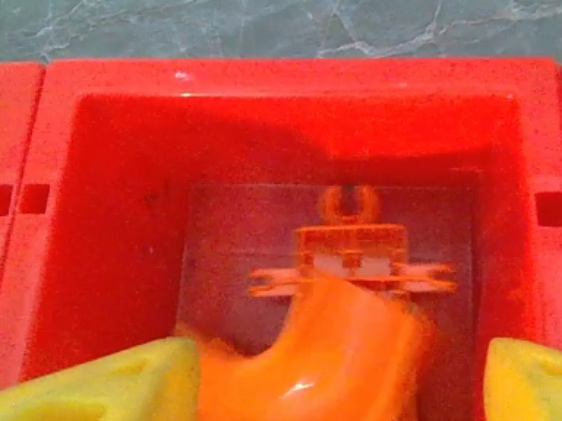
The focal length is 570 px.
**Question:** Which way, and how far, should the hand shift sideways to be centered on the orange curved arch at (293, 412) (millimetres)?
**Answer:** 12 mm left

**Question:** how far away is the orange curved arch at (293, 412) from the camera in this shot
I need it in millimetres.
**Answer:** 137 mm

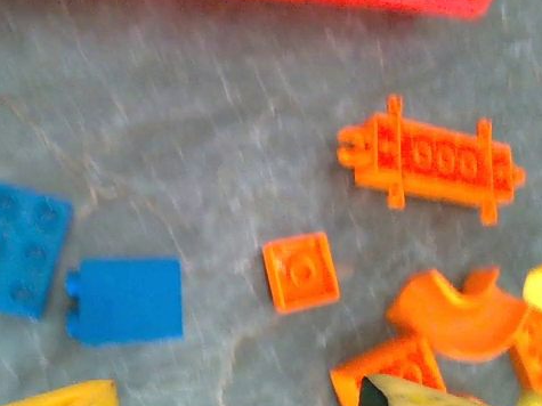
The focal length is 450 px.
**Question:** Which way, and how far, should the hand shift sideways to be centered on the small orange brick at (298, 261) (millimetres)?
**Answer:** 30 mm right

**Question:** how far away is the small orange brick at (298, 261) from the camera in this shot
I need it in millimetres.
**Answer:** 217 mm

